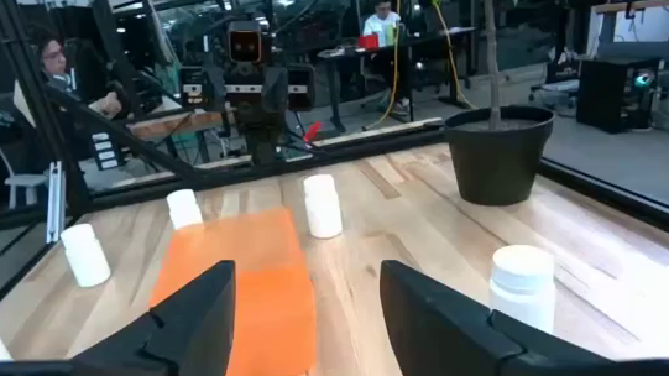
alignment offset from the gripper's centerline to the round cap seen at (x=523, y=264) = 0.151 meters right, then 0.066 meters down
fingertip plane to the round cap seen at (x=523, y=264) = 0.140 meters
